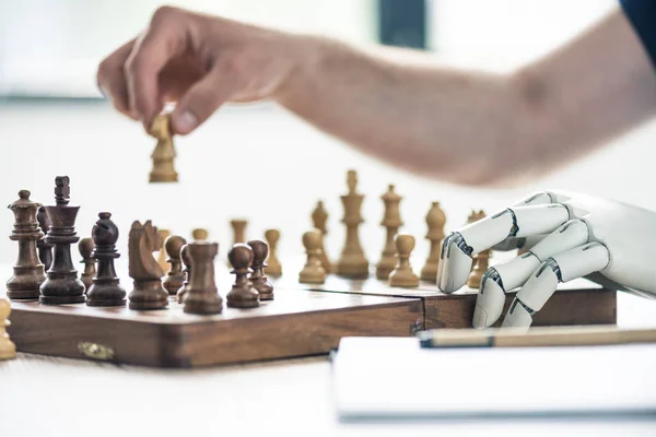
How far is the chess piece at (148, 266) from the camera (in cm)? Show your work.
Opposite edges: (148, 220), (148, 310)
Actual span ≈ 5.5 cm
Apparent span = 310 - 220 = 90 px
Focal length ≈ 1660 px
Depth = focal length × actual span / apparent span = 1660 × 5.5 / 90 = 101.4 cm
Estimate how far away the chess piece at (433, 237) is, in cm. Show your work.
Opposite edges: (437, 201), (429, 281)
Actual span ≈ 6.2 cm
Apparent span = √((437 - 429)² + (281 - 201)²) = 80 px
Depth = focal length × actual span / apparent span = 1660 × 6.2 / 80 = 128.7 cm
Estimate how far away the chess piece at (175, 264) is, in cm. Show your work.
Opposite edges: (175, 235), (173, 295)
Actual span ≈ 4.0 cm
Apparent span = √((175 - 173)² + (295 - 235)²) = 60 px
Depth = focal length × actual span / apparent span = 1660 × 4.0 / 60 = 110.7 cm
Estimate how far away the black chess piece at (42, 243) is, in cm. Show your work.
Opposite edges: (40, 206), (46, 270)
Actual span ≈ 4.5 cm
Apparent span = √((46 - 40)² + (270 - 206)²) = 64 px
Depth = focal length × actual span / apparent span = 1660 × 4.5 / 64 = 116.7 cm
